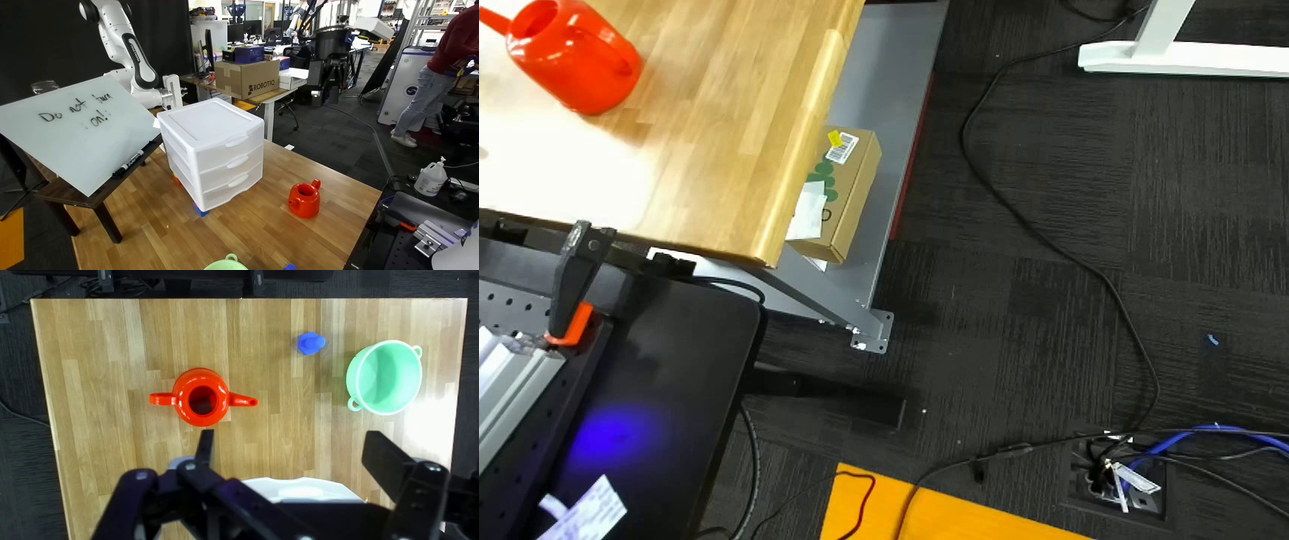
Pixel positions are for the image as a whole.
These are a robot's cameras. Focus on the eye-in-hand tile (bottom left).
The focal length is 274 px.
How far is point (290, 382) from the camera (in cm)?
59.6
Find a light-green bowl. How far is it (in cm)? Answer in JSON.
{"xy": [391, 379], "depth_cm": 62.2}
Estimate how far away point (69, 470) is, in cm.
54.5
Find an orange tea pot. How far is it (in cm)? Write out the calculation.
Location: (186, 410)
Endpoints: (189, 424), (217, 373)
Size in pixels = sqrt((217 - 189)^2 + (424 - 373)^2) = 58 px
Physical size: about 10.5 cm
Distance from the camera = focal length * physical size / size in pixels = 274 * 10.5 / 58 = 49.6 cm
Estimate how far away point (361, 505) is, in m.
0.10
